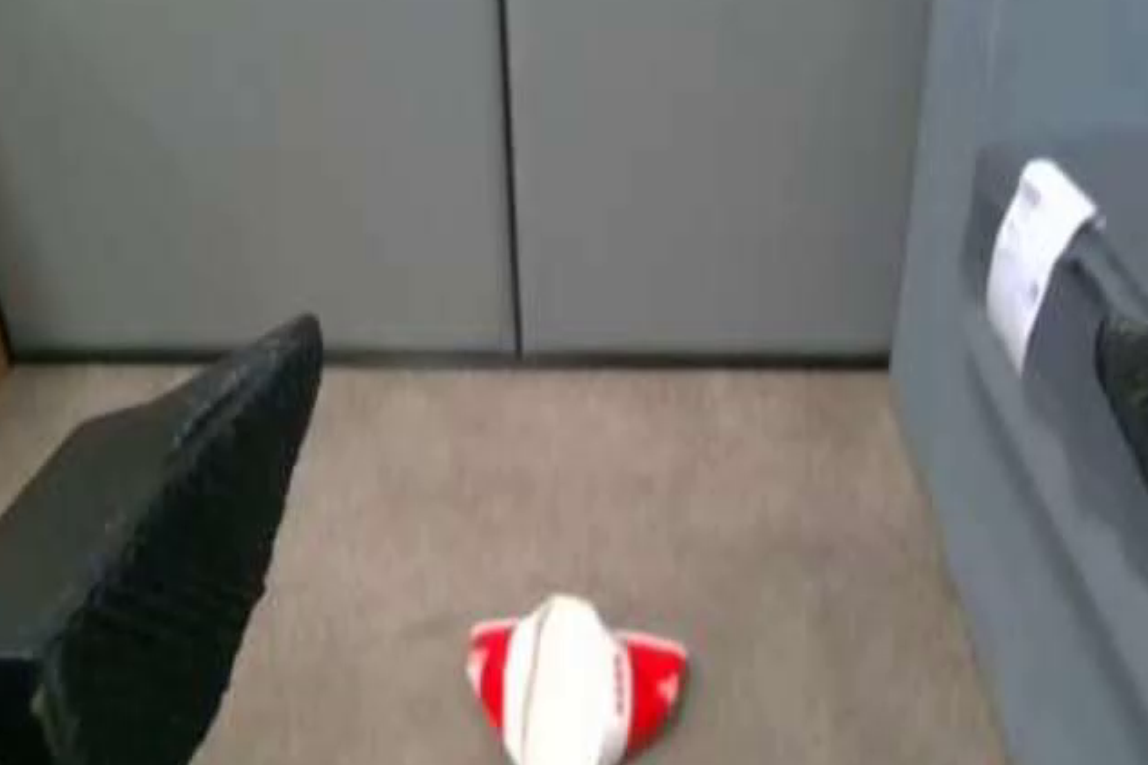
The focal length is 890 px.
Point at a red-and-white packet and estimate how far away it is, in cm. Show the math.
Position in the image: (572, 689)
Edges: (494, 729), (671, 641)
Size in the image = √((671 − 494)² + (729 − 641)²) = 198 px
Real size ≈ 14.5 cm
Distance = focal length × real size ÷ size in the image = 890 × 14.5 ÷ 198 = 65.2 cm
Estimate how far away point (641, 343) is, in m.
1.01
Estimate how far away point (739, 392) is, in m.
0.99
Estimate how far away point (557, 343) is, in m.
1.01
